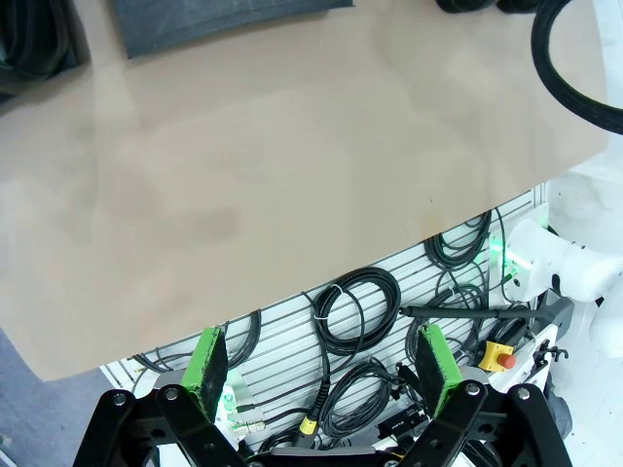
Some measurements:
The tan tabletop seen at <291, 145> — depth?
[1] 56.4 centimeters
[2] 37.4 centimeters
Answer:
2
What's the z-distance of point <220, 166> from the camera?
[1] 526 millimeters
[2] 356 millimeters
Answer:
2
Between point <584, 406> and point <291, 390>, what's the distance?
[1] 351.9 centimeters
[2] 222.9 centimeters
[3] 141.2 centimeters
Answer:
2
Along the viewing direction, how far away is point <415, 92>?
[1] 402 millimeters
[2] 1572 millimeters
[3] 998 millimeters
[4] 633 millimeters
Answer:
1
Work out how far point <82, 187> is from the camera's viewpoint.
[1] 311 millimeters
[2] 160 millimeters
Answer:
1
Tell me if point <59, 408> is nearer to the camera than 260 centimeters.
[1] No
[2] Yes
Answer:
2
